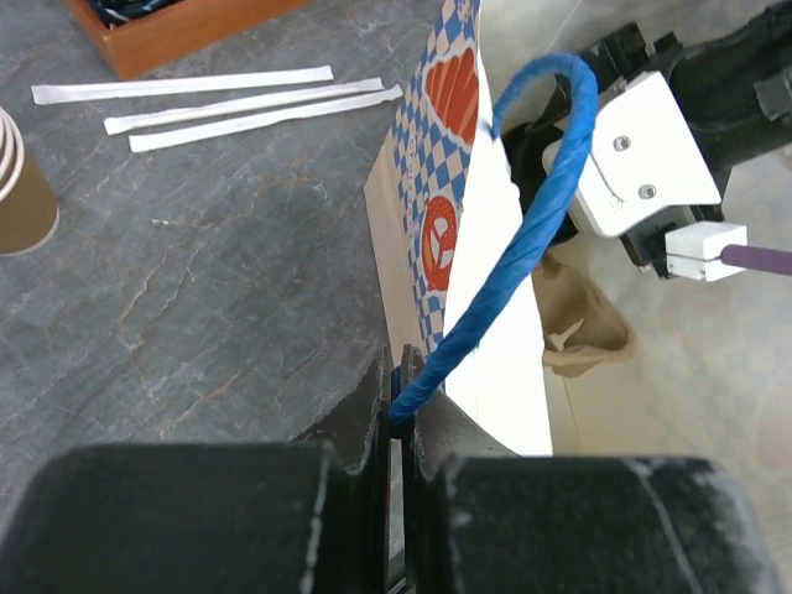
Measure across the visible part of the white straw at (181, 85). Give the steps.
Physical size: about 24.1 cm
Edges: (34, 95), (331, 75)
Size in the image = sqrt((331 - 34)^2 + (95 - 75)^2) = 298 px
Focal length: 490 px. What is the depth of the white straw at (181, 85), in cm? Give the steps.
Depth = focal length * physical size / size in the image = 490 * 24.1 / 298 = 39.6 cm
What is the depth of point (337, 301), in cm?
40.3
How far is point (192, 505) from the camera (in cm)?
3.2
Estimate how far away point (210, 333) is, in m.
0.372
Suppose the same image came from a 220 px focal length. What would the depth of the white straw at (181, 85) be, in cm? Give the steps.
Depth = focal length * physical size / size in the image = 220 * 24.1 / 298 = 17.8 cm
